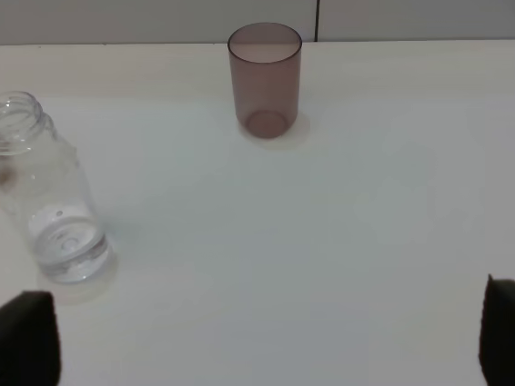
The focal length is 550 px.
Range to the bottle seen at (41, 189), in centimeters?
approx. 38.0 cm
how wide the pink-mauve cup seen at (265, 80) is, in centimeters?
approx. 6.3 cm
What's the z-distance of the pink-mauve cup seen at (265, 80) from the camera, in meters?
approx. 0.501 m
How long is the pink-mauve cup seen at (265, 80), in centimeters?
approx. 11.1 cm
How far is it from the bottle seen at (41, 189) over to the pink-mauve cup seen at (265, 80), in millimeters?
approx. 218 mm
